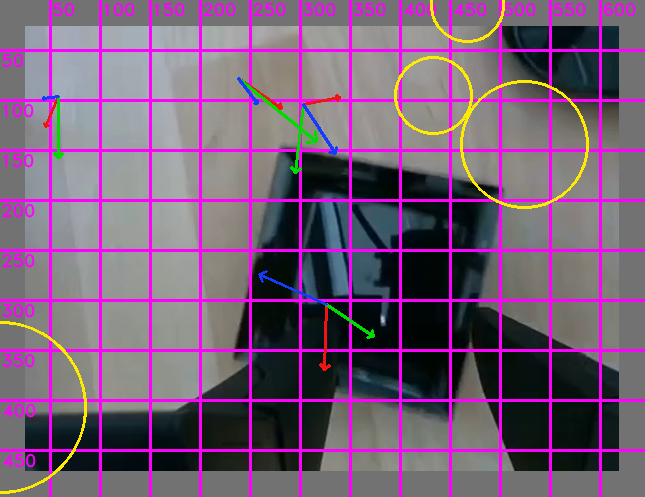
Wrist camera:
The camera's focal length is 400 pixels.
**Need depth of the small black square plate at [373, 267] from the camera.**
The camera is 5 in from the small black square plate at [373, 267].

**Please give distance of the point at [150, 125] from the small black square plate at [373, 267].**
Approximately 4 in.

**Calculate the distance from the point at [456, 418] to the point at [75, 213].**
The distance is about 6 in.

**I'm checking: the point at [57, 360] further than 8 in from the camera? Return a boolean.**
false

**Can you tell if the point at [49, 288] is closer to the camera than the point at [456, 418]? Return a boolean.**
false

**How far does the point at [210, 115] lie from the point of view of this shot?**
Around 5 in.

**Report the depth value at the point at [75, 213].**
I'd say 6 in.

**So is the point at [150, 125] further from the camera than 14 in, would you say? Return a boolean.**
false

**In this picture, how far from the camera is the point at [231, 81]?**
About 5 in from the camera.

